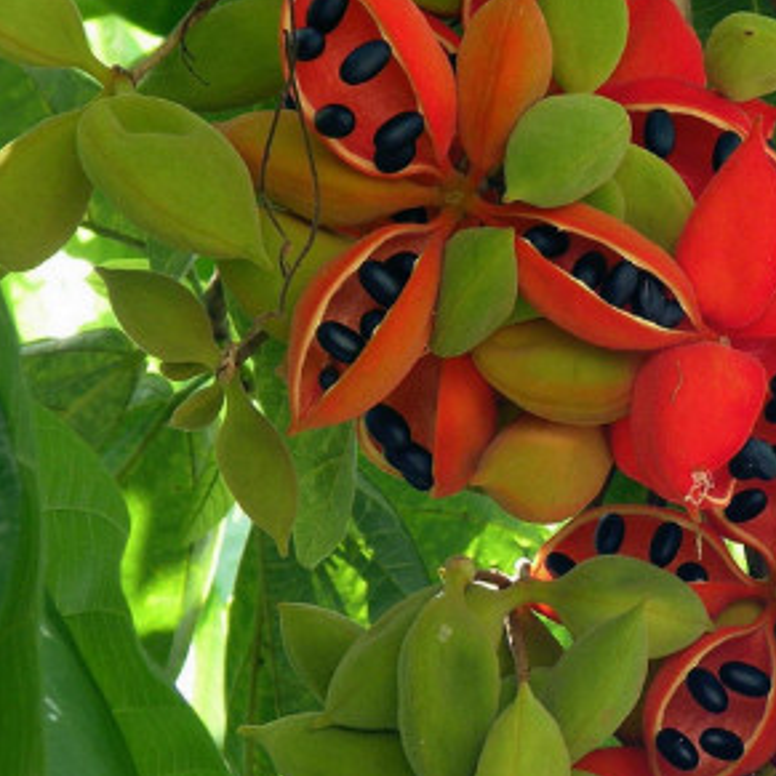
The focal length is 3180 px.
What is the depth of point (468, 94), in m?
1.099
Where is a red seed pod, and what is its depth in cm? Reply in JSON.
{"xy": [364, 324], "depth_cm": 109.9}
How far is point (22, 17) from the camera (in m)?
1.106
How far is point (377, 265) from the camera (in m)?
1.095
